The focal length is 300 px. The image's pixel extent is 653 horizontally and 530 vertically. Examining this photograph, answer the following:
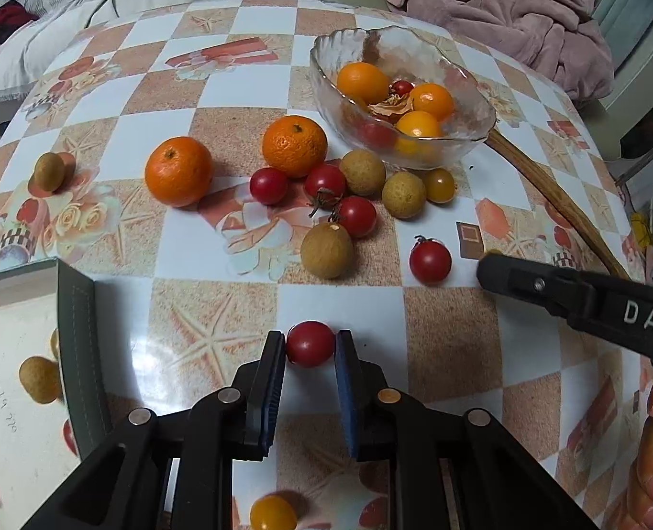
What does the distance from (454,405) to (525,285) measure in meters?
0.076

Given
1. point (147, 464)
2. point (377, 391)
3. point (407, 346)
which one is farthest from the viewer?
point (407, 346)

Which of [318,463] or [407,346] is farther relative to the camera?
[407,346]

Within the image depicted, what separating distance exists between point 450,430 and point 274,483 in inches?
3.72

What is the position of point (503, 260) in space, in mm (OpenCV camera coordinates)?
(85, -2, 125)

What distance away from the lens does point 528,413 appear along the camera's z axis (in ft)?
0.466

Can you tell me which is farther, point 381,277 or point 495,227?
point 495,227

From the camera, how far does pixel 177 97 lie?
0.179m

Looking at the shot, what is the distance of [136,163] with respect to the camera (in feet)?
0.510

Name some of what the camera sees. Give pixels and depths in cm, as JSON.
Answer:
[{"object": "red cherry tomato", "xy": [310, 344], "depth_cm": 11.3}]

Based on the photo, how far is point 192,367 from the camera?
0.124 m

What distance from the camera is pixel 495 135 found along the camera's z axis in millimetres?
211

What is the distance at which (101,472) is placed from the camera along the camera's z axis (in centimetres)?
4.0

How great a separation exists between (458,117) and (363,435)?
0.215 meters

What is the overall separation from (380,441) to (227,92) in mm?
231

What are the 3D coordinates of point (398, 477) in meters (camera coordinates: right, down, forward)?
(0.016, 0.044, 0.049)

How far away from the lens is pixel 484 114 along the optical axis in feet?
0.540

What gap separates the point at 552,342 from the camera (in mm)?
162
